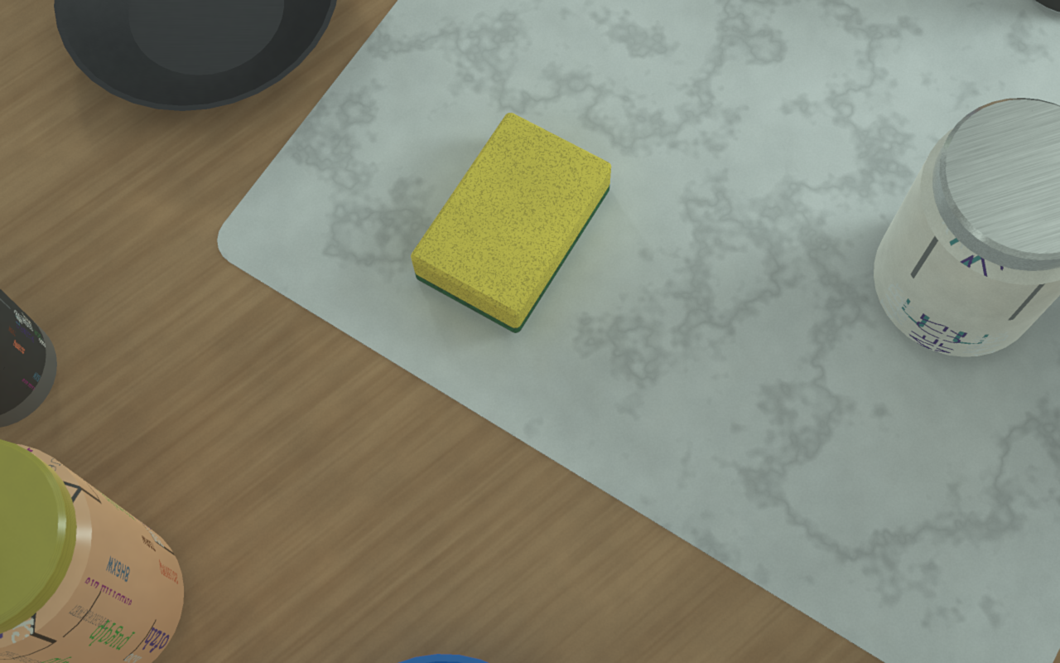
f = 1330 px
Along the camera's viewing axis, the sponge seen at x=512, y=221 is 63.5 centimeters out.
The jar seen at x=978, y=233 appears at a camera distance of 53.2 centimeters.
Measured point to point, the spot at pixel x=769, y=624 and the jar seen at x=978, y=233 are 19.5 centimeters apart.
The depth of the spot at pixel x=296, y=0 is 70.4 centimeters.
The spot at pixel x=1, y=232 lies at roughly 66.9 centimeters from the camera.
